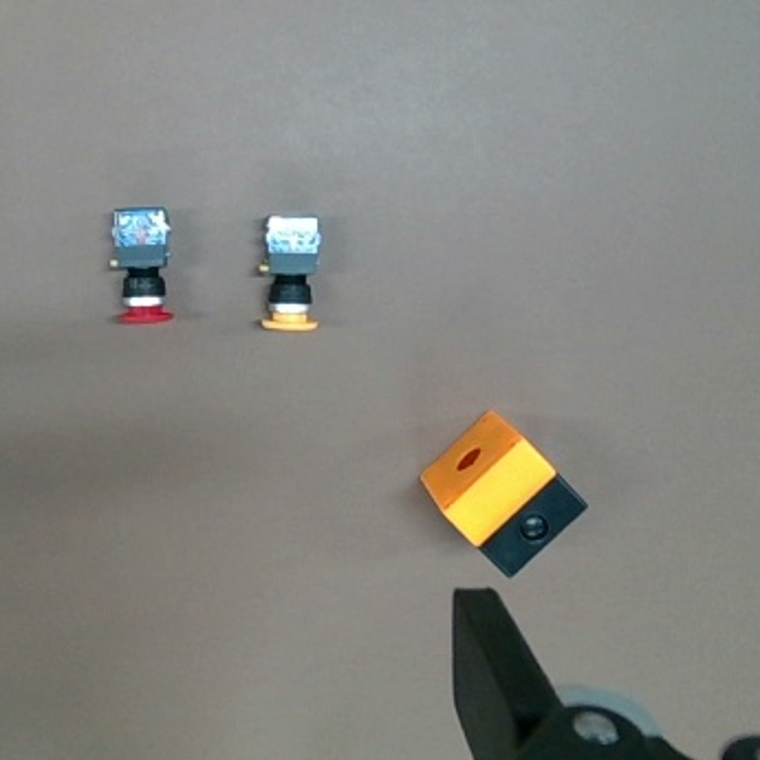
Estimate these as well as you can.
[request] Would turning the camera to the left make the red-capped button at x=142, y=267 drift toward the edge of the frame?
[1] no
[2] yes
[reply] 1
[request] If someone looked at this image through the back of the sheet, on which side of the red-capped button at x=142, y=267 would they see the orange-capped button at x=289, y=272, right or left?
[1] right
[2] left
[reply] 2
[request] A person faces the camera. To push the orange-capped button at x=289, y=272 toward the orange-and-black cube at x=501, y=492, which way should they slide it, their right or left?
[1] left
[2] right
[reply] 1
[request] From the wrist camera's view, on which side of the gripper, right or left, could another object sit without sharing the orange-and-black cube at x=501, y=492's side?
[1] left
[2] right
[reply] 1
